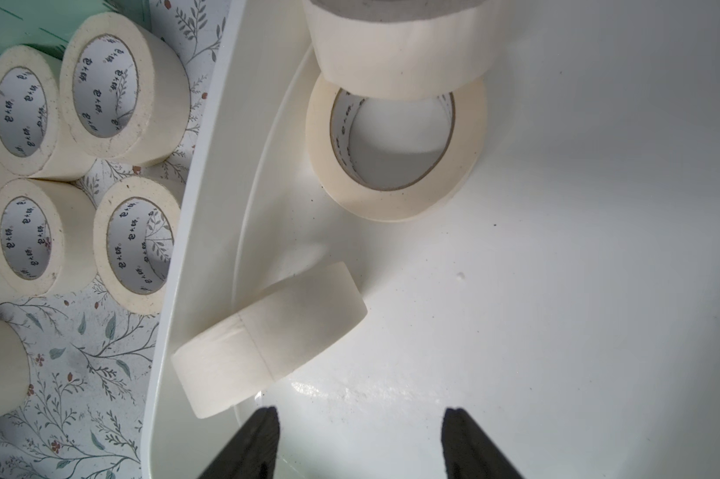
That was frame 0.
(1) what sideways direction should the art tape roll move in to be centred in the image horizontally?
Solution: right
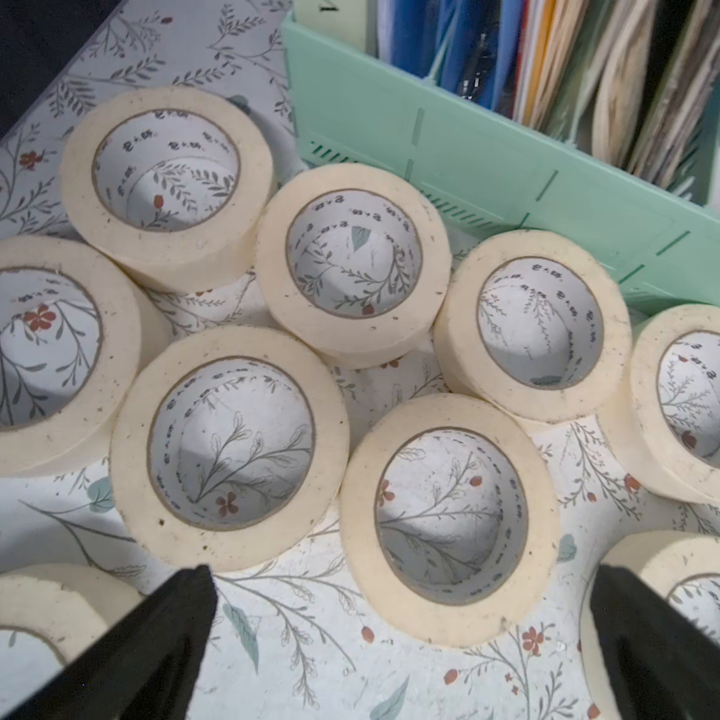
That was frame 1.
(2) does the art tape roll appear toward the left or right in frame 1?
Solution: left
